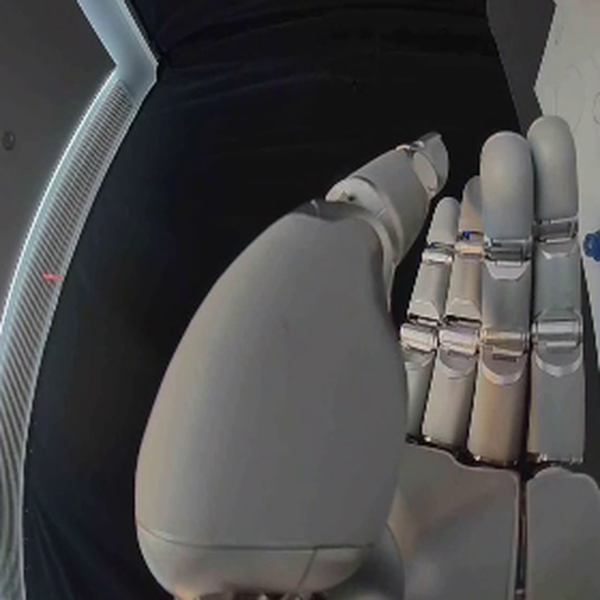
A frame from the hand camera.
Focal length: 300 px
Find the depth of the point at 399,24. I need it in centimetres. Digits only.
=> 78.4
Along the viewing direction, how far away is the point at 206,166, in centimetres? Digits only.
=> 98.6
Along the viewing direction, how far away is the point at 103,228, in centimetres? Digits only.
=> 114.2
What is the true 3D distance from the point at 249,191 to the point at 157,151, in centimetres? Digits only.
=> 58.0
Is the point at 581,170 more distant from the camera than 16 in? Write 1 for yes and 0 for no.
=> 0
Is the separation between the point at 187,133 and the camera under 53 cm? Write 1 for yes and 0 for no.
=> 0
